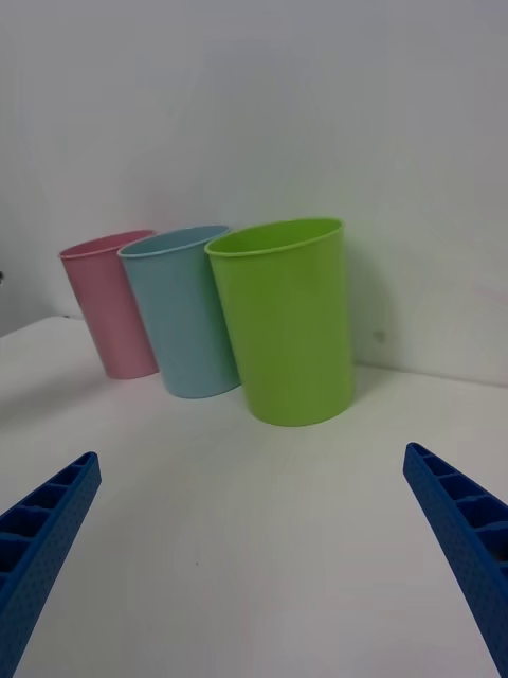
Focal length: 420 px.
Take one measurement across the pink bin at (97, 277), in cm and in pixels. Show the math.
Real size ≈ 26.2 cm
Edge pixels: (106, 237), (111, 377)
Size in pixels = sqrt((111 - 106)^2 + (377 - 237)^2) = 140 px
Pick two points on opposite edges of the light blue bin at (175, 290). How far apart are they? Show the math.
Real size ≈ 26.0 cm
Edge pixels: (171, 232), (212, 394)
Size in pixels = sqrt((212 - 171)^2 + (394 - 232)^2) = 167 px
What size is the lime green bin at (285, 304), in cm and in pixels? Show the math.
Real size ≈ 26.6 cm
Edge pixels: (272, 224), (297, 424)
Size in pixels = sqrt((297 - 272)^2 + (424 - 224)^2) = 202 px
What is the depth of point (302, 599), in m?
0.320
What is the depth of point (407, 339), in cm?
56.0
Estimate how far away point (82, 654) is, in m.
0.315
